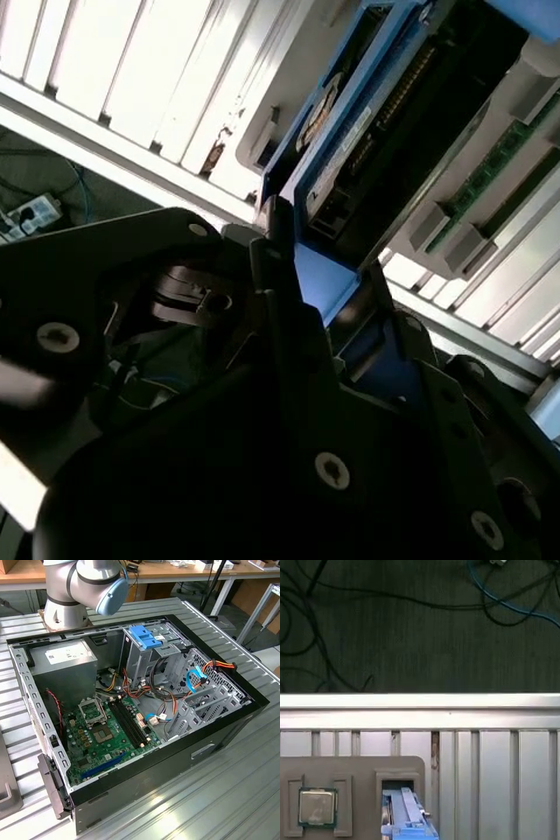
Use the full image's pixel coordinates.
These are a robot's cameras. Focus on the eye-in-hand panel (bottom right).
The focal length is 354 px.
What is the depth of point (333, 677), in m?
1.19
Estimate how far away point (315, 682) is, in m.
1.20
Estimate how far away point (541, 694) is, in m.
0.35
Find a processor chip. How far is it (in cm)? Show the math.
Location: (317, 808)
Endpoints: (297, 806), (336, 808)
Span in the image = √((336 − 297)² + (808 − 806)²) = 39 px
True span ≈ 3.7 cm
Depth = focal length × true span ÷ span in the image = 354 × 3.7 ÷ 39 = 33.6 cm
